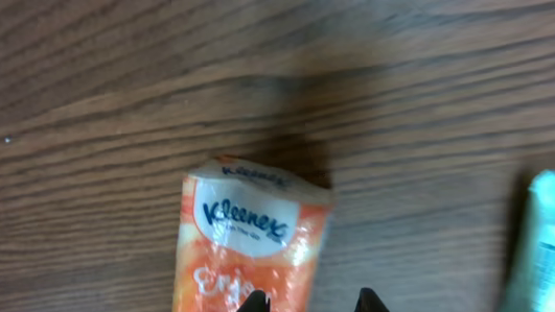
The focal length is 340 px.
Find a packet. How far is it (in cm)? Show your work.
Position in the image: (255, 214)
Edges: (178, 242), (313, 275)
Span in the image = √((313 - 178)² + (275 - 242)²) = 139 px
True span ≈ 5.1 cm
Depth = focal length × true span / span in the image = 340 × 5.1 / 139 = 12.5 cm
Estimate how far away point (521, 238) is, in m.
0.133
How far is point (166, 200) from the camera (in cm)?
15.0
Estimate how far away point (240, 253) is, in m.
0.119
